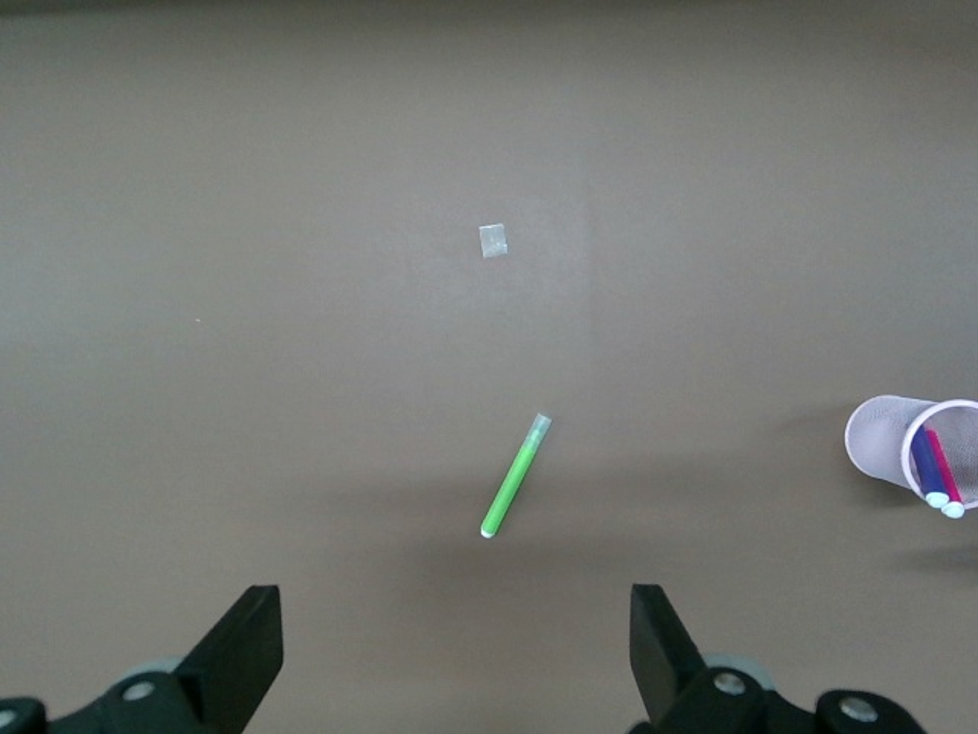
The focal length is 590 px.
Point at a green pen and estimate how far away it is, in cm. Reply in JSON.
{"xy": [514, 479], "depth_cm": 57.3}
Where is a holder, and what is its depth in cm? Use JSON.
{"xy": [894, 442], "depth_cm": 48.8}
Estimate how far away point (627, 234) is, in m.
0.566
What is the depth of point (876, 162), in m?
0.553
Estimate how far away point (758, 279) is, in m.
0.564
